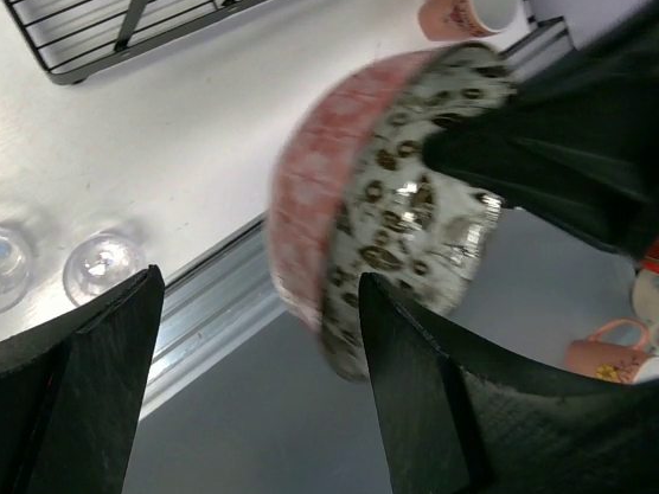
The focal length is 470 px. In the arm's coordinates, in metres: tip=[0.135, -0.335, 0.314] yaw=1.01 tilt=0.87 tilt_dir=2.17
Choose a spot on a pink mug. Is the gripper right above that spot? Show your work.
Pink mug: at (475, 5)
Going straight down, the gripper lands at: (133, 210)
Gap right in the image ≈ 0.310 m
Gap up in the image ≈ 0.197 m
Image right, in the arm's axes = (cos(yaw), sin(yaw)) = (cos(1.01), sin(1.01)) = (0.532, 0.847)
Image up, in the arm's axes = (-sin(yaw), cos(yaw)) = (-0.847, 0.532)
Move = gap right × image right + gap up × image up = 0.310 × (0.532, 0.847) + 0.197 × (-0.847, 0.532) = (-0.002, 0.367) m
Goal = tip + move = (0.135, -0.335) + (-0.002, 0.367) = (0.133, 0.032) m
Distance to move = √((-0.002)² + 0.367²) = 0.367 m
Lined up (within 0.02 m)? 0.367 ≥ 0.02, so no
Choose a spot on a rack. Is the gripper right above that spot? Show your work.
Rack: at (109, 11)
Going straight down, the gripper lands at: (133, 210)
Gap right in the image ≈ -0.017 m
Gap up in the image ≈ 0.170 m
Image right, in the arm's axes = (cos(yaw), sin(yaw)) = (cos(1.01), sin(1.01)) = (0.532, 0.847)
Image up, in the arm's axes = (-sin(yaw), cos(yaw)) = (-0.847, 0.532)
Move = gap right × image right + gap up × image up = -0.017 × (0.532, 0.847) + 0.170 × (-0.847, 0.532) = (-0.153, 0.076) m
Goal = tip + move = (0.135, -0.335) + (-0.153, 0.076) = (-0.018, -0.259) m
Distance to move = √((-0.153)² + 0.076²) = 0.171 m
Lined up (within 0.02 m)? 0.171 ≥ 0.02, so no
